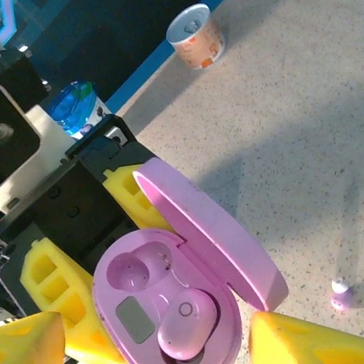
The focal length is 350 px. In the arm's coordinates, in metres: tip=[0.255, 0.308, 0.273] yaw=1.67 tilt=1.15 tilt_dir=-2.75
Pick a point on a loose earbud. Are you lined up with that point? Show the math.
Loose earbud: at (342, 292)
Spot straight below the gripper: (183, 339)
Error right in the image ≈ 0.027 m
Error up in the image ≈ 0.076 m
Image right, in the arm's axes = (cos(yaw), sin(yaw)) = (cos(1.67), sin(1.67)) = (-0.099, 0.995)
Image up, in the arm's axes = (-sin(yaw), cos(yaw)) = (-0.995, -0.099)
Move = error right × image right + error up × image up = 0.027 × (-0.099, 0.995) + 0.076 × (-0.995, -0.099) = (-0.078, 0.019) m
New position = tip + move = (0.255, 0.308) + (-0.078, 0.019) = (0.177, 0.327) m
Distance to move = √((-0.078)² + 0.019²) = 0.080 m
Lined up (within 0.02 m)? 0.080 ≥ 0.02, so no
